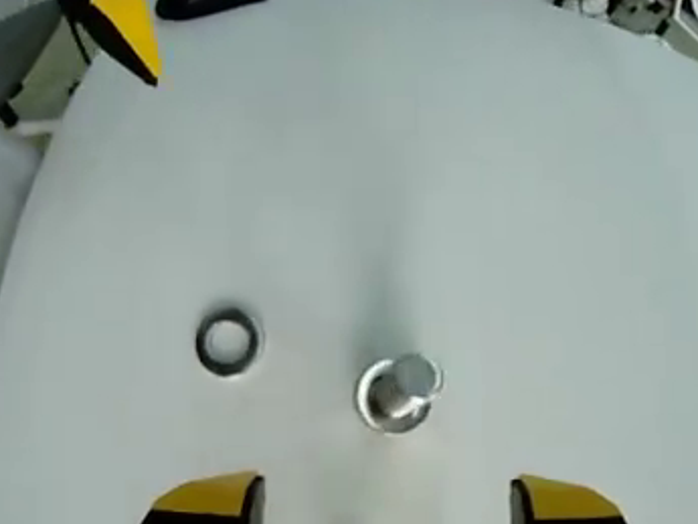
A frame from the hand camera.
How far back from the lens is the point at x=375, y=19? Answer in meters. I'd say 0.343 m.
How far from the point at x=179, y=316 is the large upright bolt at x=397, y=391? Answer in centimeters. About 13.0 cm.
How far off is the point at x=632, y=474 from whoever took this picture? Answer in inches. 7.4 in.
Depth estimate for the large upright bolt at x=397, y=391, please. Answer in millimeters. Approximately 148 mm.
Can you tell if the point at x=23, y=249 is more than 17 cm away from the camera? Yep
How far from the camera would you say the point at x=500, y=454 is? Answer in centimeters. The camera is 19.4 cm from the point at x=500, y=454.
